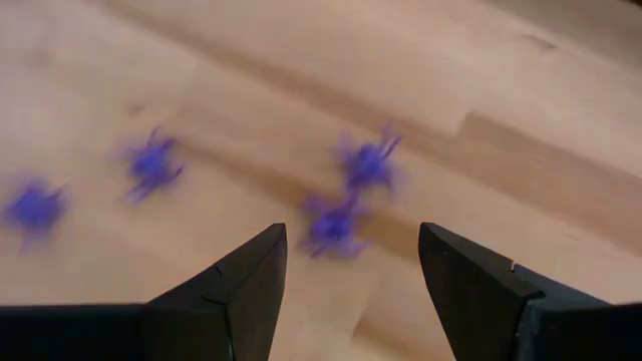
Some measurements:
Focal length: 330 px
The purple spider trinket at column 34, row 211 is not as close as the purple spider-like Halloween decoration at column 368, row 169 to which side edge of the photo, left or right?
right
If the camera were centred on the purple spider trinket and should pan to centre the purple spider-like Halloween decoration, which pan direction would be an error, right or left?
left
